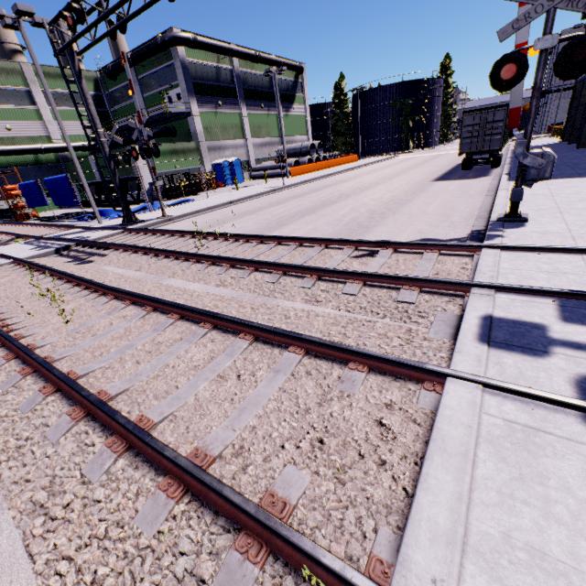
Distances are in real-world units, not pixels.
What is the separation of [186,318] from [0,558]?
11.9 ft

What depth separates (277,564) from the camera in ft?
6.56

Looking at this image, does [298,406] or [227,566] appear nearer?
[227,566]

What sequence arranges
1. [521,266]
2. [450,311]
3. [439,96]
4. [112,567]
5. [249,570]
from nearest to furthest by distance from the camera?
[249,570] → [112,567] → [450,311] → [521,266] → [439,96]

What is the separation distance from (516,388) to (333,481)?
1958 millimetres

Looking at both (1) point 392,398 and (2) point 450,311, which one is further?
(2) point 450,311

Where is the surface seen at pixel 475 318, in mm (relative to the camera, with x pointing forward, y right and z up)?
(4070, 2538, -350)

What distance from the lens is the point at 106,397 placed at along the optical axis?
3715 millimetres

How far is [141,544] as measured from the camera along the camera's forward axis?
7.44 feet

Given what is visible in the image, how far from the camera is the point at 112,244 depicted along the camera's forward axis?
11.6 meters

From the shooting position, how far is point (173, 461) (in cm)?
260

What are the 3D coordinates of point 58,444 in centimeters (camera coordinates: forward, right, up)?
(327, -262, -169)

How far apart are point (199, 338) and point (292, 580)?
3482 millimetres

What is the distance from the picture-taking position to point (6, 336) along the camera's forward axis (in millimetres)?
5328

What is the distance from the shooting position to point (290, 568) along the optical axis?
6.47 ft

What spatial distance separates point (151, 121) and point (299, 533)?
38730mm

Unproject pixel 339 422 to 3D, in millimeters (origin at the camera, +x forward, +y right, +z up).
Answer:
(2996, 473, -1325)

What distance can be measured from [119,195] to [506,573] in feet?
62.0

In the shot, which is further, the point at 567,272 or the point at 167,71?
the point at 167,71

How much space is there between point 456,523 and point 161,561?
2110 mm

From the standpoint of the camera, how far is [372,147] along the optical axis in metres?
63.0

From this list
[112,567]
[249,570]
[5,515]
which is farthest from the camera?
[5,515]

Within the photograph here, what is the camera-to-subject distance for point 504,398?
112 inches
